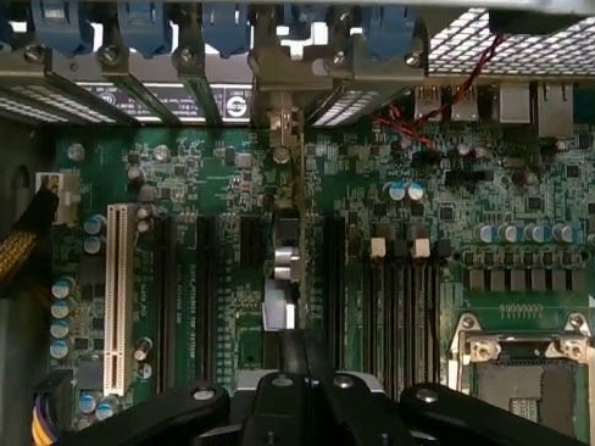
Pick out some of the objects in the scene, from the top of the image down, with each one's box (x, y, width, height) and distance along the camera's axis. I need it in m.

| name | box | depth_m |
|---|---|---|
| blue plastic clip | [32, 0, 62, 56] | 0.114 |
| blue plastic clip | [117, 1, 55, 56] | 0.115 |
| blue plastic clip | [202, 4, 49, 53] | 0.116 |
| blue plastic clip | [283, 4, 46, 36] | 0.124 |
| blue plastic clip | [362, 6, 55, 54] | 0.116 |
| red wire | [373, 34, 132, 112] | 0.232 |
| blue capacitor | [387, 182, 19, 19] | 0.230 |
| white expansion slot | [104, 204, 31, 192] | 0.221 |
| blue capacitor | [83, 214, 23, 21] | 0.228 |
| black memory slot | [239, 216, 26, 53] | 0.232 |
| black memory slot | [195, 217, 23, 164] | 0.230 |
| black memory slot | [154, 217, 23, 175] | 0.229 |
| black memory slot | [323, 217, 23, 153] | 0.231 |
| black memory slot | [362, 262, 17, 115] | 0.234 |
| black memory slot | [383, 264, 19, 136] | 0.233 |
| blue capacitor | [50, 319, 21, 20] | 0.221 |

